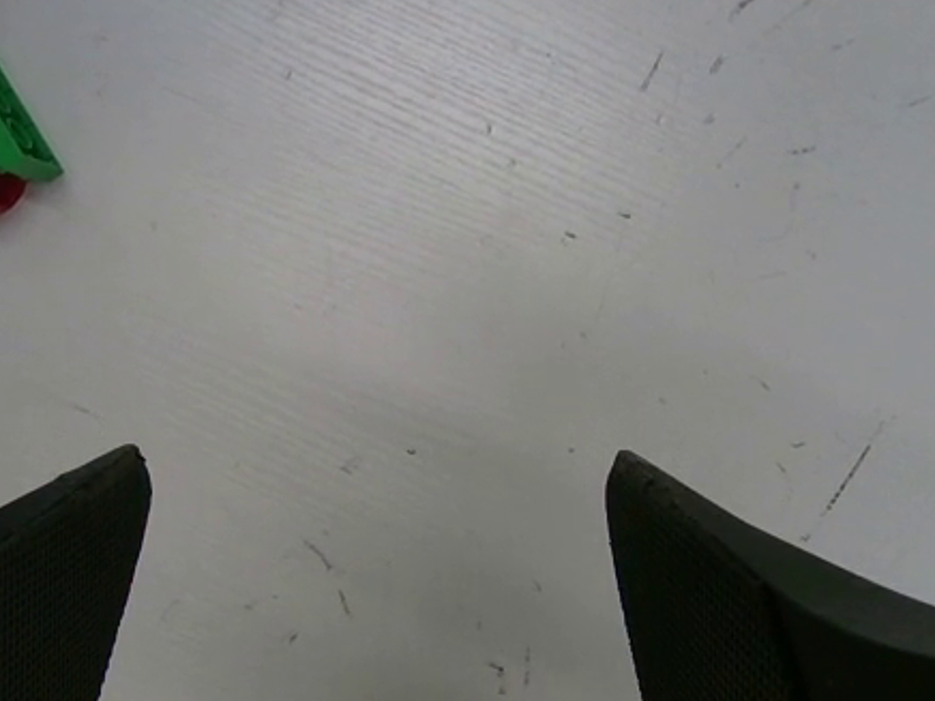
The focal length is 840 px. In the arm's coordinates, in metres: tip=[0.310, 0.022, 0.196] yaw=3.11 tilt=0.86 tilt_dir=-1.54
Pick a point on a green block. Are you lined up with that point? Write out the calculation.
Green block: at (20, 153)
Where the gripper would land, going straight down: (426, 404)
Error right in the picture ≈ -0.150 m
Error up in the picture ≈ 0.092 m
Picture right, in the arm's axes = (cos(yaw), sin(yaw)) = (cos(3.11), sin(3.11)) = (-1.000, 0.032)
Picture up, in the arm's axes = (-sin(yaw), cos(yaw)) = (-0.032, -1.000)
Move = error right × picture right + error up × picture up = -0.150 × (-1.000, 0.032) + 0.092 × (-0.032, -1.000) = (0.147, -0.097) m
New position = tip + move = (0.310, 0.022) + (0.147, -0.097) = (0.457, -0.075) m
Distance to move = √(0.147² + (-0.097)²) = 0.176 m
Lined up (within 0.02 m)? 0.176 ≥ 0.02, so no
